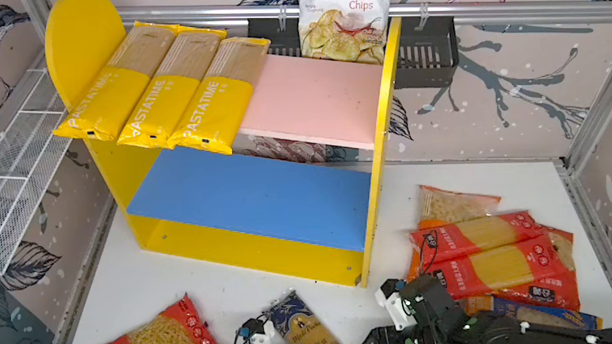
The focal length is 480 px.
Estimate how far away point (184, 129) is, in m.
0.68
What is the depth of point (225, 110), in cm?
72.9
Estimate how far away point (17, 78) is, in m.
0.89
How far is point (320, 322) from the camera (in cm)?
95.1
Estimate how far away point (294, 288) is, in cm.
99.8
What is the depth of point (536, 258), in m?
0.97
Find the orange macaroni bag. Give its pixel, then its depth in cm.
(437, 208), 108.1 cm
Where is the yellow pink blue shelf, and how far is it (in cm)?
(299, 191), 99.0 cm
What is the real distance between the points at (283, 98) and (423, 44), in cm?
36.7
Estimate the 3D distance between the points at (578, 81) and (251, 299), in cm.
88.0
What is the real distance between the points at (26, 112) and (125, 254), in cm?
36.3
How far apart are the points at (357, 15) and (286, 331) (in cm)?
60.8
